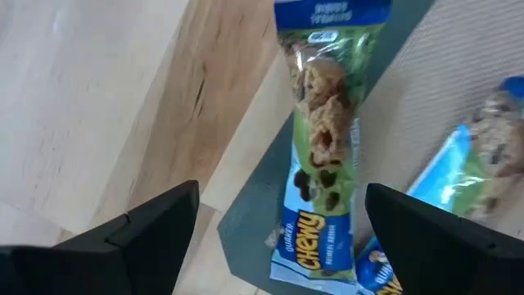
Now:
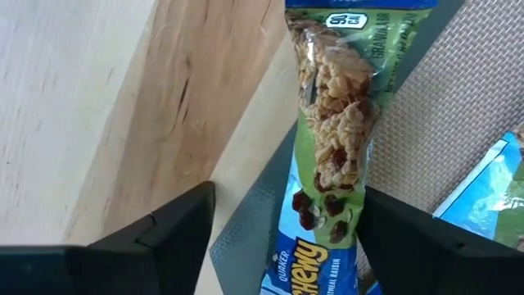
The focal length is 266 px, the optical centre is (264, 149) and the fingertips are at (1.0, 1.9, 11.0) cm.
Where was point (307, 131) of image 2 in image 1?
[302, 122]
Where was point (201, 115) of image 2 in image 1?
[213, 110]
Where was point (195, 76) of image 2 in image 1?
[209, 78]
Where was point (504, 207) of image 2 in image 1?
[460, 185]
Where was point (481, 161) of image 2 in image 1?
[441, 147]
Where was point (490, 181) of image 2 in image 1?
[449, 163]
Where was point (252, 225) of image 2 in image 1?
[255, 203]
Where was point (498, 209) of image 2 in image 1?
[455, 186]
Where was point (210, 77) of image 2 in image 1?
[221, 80]
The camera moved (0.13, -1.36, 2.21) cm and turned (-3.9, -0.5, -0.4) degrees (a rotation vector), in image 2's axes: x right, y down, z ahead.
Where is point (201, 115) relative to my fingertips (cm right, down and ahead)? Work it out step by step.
Same point in image 1: (213, 110)
Lens distortion: small
With the camera's turn undone = (213, 110) rotated by (3.9, 0.5, 0.4) degrees = (215, 91)
Parallax in y = 91 − 115 = -24 px
Pixels from centre = 91 − 149 = -58 px
Depth = (focal length × move down − pixels from centre × move ahead) / parallax = (266 × (-1.36) − (-58) × 2.21) / (-24) = (-361.76 − (-128.18)) / (-24) = -233.58 / (-24) = 9.7 cm
Right of the camera = (x − centre x) × depth / focal length = (201 − 264) × 9.7 / 266 = -2.3 cm
Down from the camera = (y − centre y) × depth / focal length = (115 − 149) × 9.7 / 266 = -1.2 cm
From the fingertips = (right, down, depth) − fingertips = (-2.3, -1.2, 9.7) − (1.0, 1.9, 11.0) = (-3.3, -3.1, -1.3) cm
Would the fingertips close on that exact spot? no
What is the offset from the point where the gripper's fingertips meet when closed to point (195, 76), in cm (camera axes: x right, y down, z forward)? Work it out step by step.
Same point in image 1: (209, 78)
Lens distortion: small
With the camera's turn undone = (209, 78) rotated by (3.9, 0.5, 0.4) degrees = (211, 58)
Parallax in y = 58 − 76 = -18 px
Pixels from centre = 58 − 149 = -91 px
Depth = (focal length × move down − pixels from centre × move ahead) / parallax = (266 × (-1.36) − (-91) × 2.21) / (-18) = (-361.76 − (-201.11)) / (-18) = -160.65 / (-18) = 8.9 cm
Right of the camera = (x − centre x) × depth / focal length = (195 − 264) × 8.9 / 266 = -2.3 cm
Down from the camera = (y − centre y) × depth / focal length = (76 − 149) × 8.9 / 266 = -2.4 cm
From the fingertips = (right, down, depth) − fingertips = (-2.3, -2.4, 8.9) − (1.0, 1.9, 11.0) = (-3.3, -4.3, -2.1) cm
Would the fingertips close on that exact spot? no
